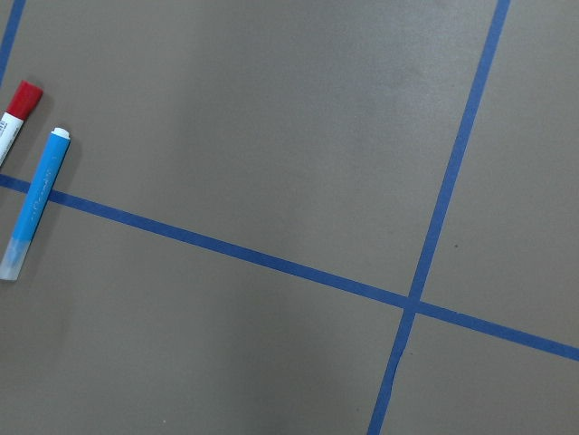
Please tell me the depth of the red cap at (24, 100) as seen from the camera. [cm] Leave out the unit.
35.0
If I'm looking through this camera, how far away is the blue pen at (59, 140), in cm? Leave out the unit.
34.6
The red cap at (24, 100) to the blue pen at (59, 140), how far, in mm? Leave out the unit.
46
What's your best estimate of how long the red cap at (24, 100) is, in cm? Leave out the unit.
3.0
